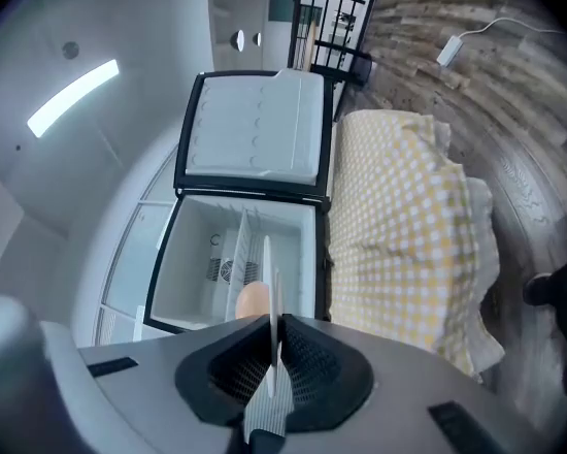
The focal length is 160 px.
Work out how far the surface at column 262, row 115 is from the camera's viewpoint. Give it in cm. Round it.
40
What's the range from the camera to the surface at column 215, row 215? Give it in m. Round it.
0.53
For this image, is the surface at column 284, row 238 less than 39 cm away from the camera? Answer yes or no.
no
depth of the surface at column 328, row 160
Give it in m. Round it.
0.41
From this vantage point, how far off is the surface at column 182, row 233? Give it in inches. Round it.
17
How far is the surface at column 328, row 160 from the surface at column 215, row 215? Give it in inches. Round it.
16
